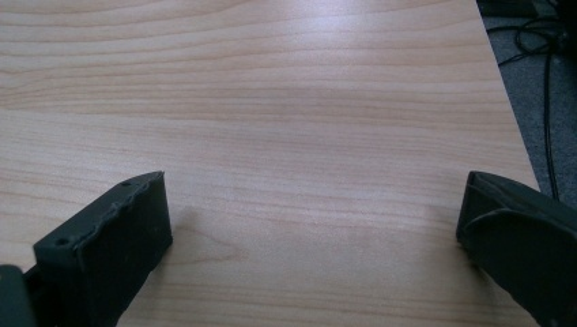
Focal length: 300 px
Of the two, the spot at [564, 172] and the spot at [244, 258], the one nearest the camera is the spot at [244, 258].
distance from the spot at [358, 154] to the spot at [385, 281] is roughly 1.7 inches
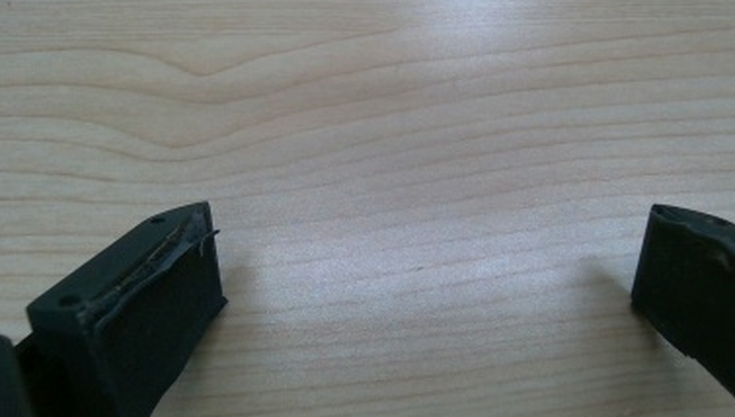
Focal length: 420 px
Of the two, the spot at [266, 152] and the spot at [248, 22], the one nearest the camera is the spot at [266, 152].
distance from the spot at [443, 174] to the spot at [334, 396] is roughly 2.3 inches
